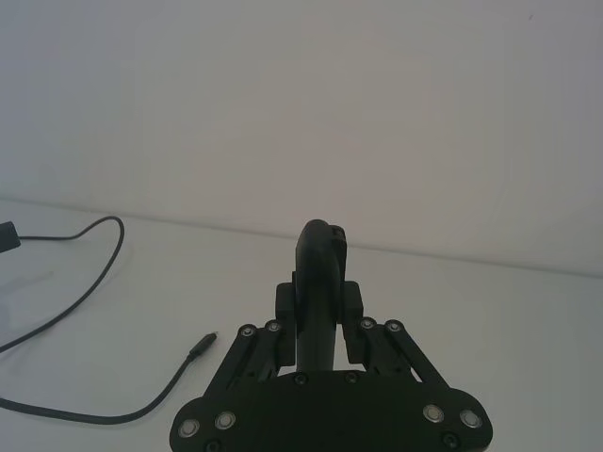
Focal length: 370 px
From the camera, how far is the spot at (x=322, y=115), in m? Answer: Roughly 0.477m from the viewpoint.
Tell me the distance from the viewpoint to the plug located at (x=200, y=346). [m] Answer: It's 0.334m away.
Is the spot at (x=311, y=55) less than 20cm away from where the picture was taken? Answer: No.
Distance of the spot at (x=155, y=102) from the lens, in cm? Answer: It's about 52.0cm away.
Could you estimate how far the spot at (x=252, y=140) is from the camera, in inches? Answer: It's roughly 20.3in from the lens.
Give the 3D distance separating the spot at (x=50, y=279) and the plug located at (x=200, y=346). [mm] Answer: Somewhere around 237mm.
